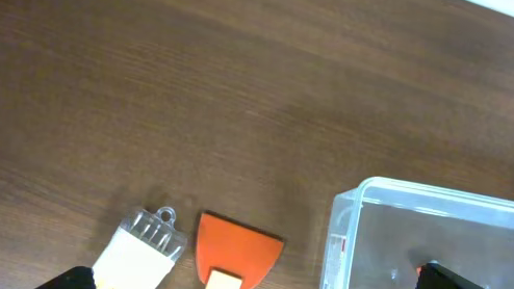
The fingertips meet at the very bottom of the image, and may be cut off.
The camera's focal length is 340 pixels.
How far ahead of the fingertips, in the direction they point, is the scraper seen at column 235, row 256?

8.5 inches

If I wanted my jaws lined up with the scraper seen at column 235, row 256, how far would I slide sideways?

left 1.0 inches

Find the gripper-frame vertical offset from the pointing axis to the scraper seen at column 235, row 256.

down 7.1 inches

